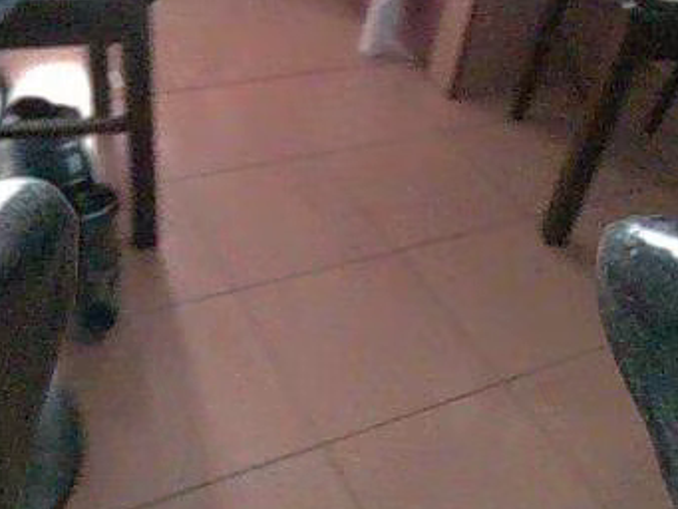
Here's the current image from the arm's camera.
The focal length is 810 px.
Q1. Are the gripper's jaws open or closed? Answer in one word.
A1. Open

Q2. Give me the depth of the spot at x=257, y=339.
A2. 42.0 inches from the camera.

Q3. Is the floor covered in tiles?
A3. Yes, it's tiled.

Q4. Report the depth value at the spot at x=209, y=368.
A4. Its depth is about 40.2 inches.

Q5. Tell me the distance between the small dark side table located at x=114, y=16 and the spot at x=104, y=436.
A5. roughly 19.0 inches

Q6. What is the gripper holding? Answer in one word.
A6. Nothing

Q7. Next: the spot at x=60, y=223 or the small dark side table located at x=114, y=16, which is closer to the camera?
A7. The spot at x=60, y=223 is closer.

